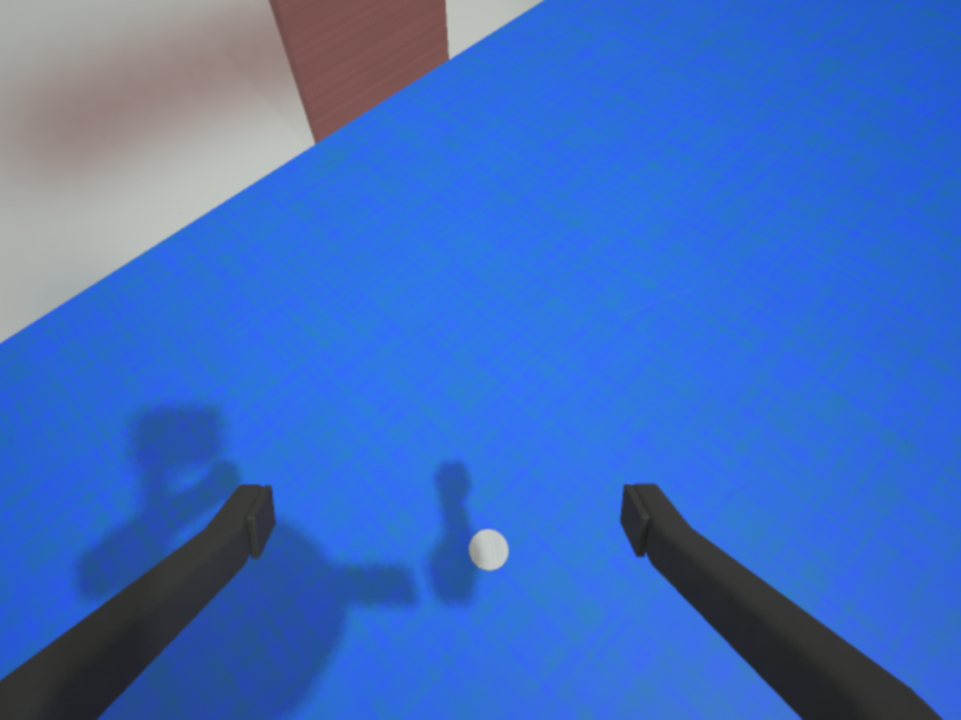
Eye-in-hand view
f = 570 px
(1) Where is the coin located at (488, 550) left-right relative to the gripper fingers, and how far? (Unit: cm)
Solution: Just about 1.9 cm to the right.
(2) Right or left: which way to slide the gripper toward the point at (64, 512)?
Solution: I'm going with left.
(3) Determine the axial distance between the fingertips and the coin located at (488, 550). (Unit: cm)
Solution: It's 8.4 cm.
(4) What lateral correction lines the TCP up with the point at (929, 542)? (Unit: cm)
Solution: For the point at (929, 542): 22.2 cm to the right.
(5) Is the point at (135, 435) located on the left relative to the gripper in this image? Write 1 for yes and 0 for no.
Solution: 1
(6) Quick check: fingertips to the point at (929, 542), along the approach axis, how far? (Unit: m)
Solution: 0.079 m along the approach axis.
